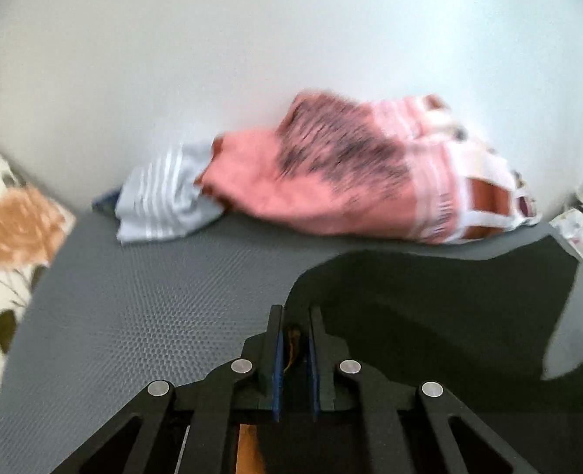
**distance camera the spot at (491, 190)
A rough figure will do.**
34 cm

**How far away from the viewer does the spot at (239, 165) sit? A rough figure will do.**
32 cm

**Please identify which of the spot at (366, 381) and the spot at (129, 354) is nearest the camera.**
the spot at (366, 381)

**How far off is the spot at (245, 37) from whoever took this picture? A rough figure will do.**
32 cm

**What's the z-distance of the spot at (217, 318) from the camera? A rough figure will do.**
24 cm

**Let me know the depth of the spot at (326, 27). A rough figure will do.**
32 cm

**Report the point-to-point distance between the spot at (239, 165) and the spot at (129, 354). A rough figure will do.**
25 cm

